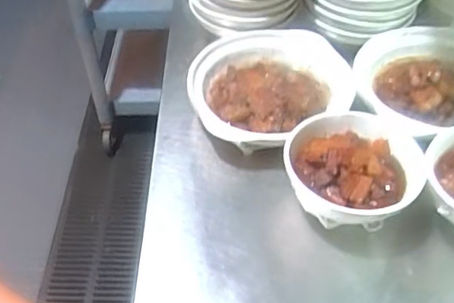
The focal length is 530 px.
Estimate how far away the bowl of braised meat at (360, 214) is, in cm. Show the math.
Edge pixels: (284, 168), (426, 169)
Physical size ≈ 19.5 cm
Size in pixels = √((426 - 284)² + (169 - 168)²) = 142 px
Depth = focal length · physical size / size in pixels = 530 · 19.5 / 142 = 72.8 cm
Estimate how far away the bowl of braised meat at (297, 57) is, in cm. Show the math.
Edge pixels: (187, 90), (355, 90)
Physical size ≈ 27.2 cm
Size in pixels = 355 - 187 = 168 px
Depth = focal length · physical size / size in pixels = 530 · 27.2 / 168 = 85.8 cm
